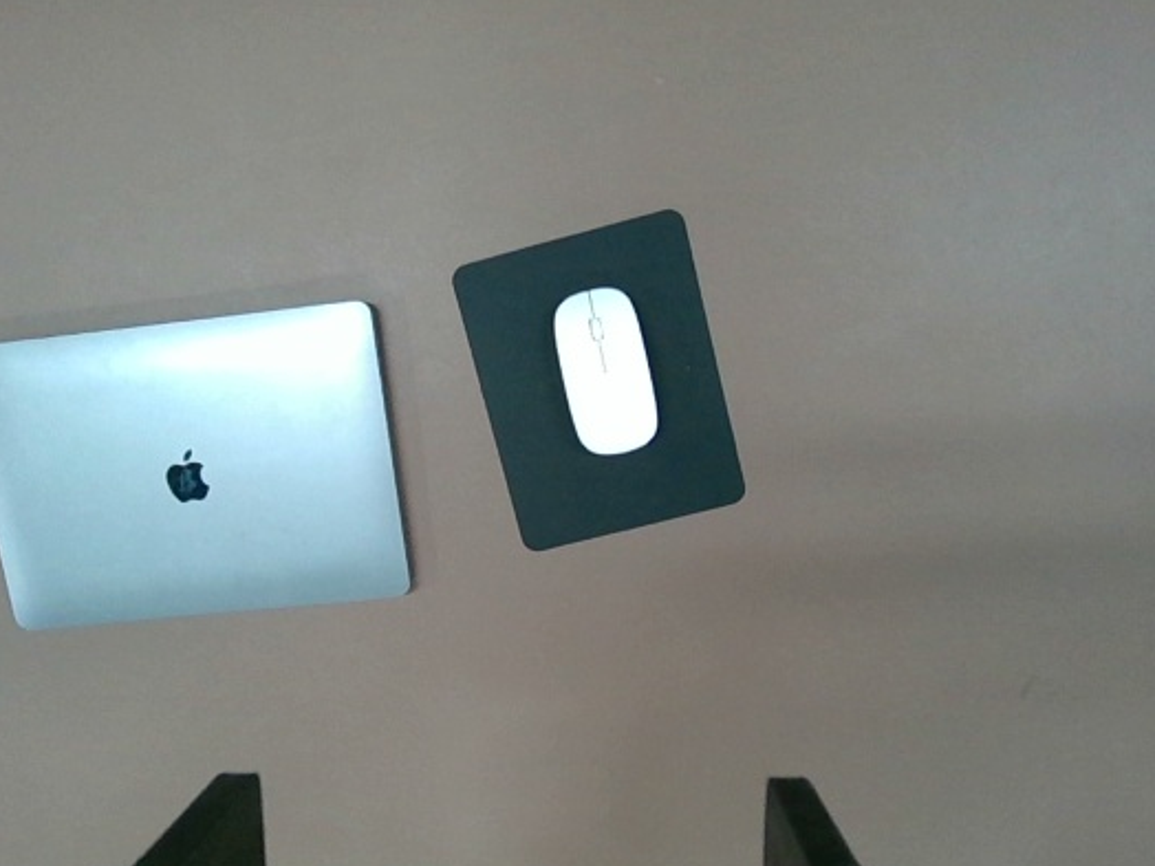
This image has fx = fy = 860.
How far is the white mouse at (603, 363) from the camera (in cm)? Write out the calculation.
Physical size ≈ 11.1 cm
Edges: (587, 290), (623, 452)
Size in pixels = √((623 − 587)² + (452 − 290)²) = 166 px
Distance = focal length × physical size ÷ size in pixels = 860 × 11.1 ÷ 166 = 57.5 cm
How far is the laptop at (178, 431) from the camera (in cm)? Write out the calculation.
Physical size ≈ 21.0 cm
Edges: (166, 325), (200, 614)
Size in pixels = √((200 − 166)² + (614 − 325)²) = 291 px
Distance = focal length × physical size ÷ size in pixels = 860 × 21.0 ÷ 291 = 62.1 cm
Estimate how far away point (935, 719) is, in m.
0.633
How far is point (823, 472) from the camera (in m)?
0.604
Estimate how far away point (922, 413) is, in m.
0.595
